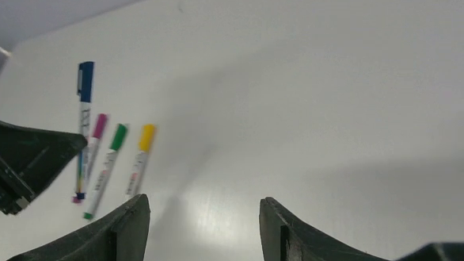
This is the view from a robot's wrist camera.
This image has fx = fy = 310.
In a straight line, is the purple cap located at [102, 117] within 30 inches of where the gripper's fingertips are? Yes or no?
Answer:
yes
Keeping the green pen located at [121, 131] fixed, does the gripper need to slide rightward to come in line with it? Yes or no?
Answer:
no
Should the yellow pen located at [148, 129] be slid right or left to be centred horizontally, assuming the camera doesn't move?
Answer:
right
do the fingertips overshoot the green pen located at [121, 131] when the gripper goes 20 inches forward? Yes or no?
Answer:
yes
